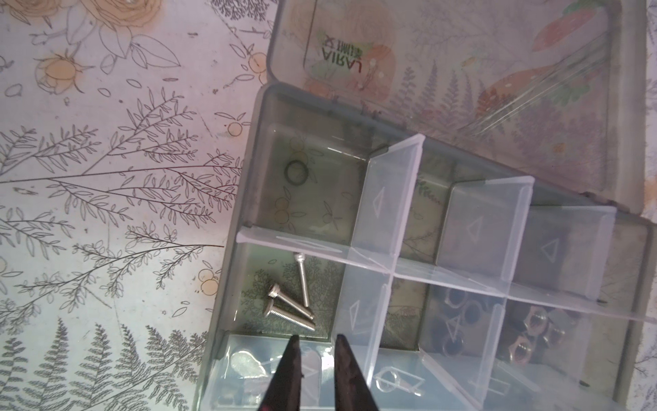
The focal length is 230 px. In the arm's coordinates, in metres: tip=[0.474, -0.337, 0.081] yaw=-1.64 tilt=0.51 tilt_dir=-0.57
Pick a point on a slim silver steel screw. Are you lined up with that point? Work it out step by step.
Slim silver steel screw: at (274, 293)
Going straight down, the gripper lands at: (298, 292)
Error right in the image ≈ -0.015 m
Error up in the image ≈ 0.002 m
Image right, in the arm's axes = (cos(yaw), sin(yaw)) = (cos(-1.64), sin(-1.64)) = (-0.069, -0.998)
Image up, in the arm's axes = (-sin(yaw), cos(yaw)) = (0.998, -0.069)
Move = error right × image right + error up × image up = -0.015 × (-0.069, -0.998) + 0.002 × (0.998, -0.069) = (0.003, 0.015) m
New position = tip + move = (0.474, -0.337) + (0.003, 0.015) = (0.477, -0.322) m
Length of the move = √(0.003² + 0.015²) = 0.015 m
Lined up (within 0.02 m)? 0.015 < 0.02, so yes
